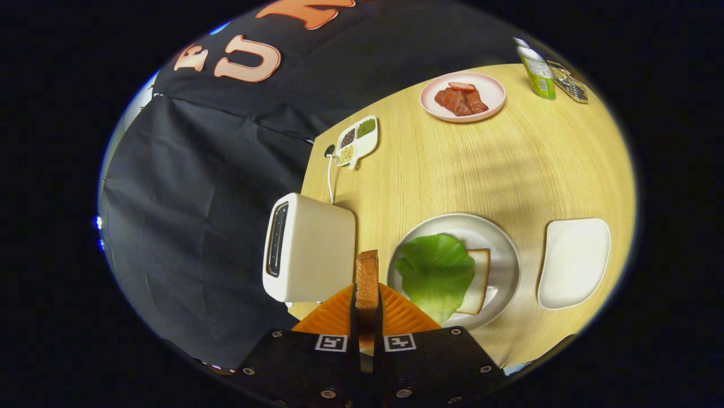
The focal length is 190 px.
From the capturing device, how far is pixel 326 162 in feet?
1.989

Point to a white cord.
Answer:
(330, 178)

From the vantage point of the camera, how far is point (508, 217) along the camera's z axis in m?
0.212

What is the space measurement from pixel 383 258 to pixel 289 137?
36.42 inches

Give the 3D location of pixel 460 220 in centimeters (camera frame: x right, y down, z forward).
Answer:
(13.4, 1.4, 24.5)

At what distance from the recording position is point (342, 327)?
8.2 cm

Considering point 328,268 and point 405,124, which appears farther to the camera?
point 405,124

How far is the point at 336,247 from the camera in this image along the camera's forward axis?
343mm

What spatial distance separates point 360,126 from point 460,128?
0.316m

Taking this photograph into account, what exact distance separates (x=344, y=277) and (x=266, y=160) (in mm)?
869

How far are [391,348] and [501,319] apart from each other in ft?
0.776

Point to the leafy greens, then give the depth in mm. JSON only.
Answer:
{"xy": [434, 272], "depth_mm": 243}

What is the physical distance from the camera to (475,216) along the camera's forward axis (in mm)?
222

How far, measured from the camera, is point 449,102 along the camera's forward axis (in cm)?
29.7

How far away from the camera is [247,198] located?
2.678ft

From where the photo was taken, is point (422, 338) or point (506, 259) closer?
point (422, 338)

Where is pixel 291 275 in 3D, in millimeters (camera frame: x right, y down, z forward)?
(-120, 115, 260)

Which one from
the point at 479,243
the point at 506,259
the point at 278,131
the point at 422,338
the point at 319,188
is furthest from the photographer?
the point at 278,131

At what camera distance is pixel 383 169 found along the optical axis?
41.2 cm
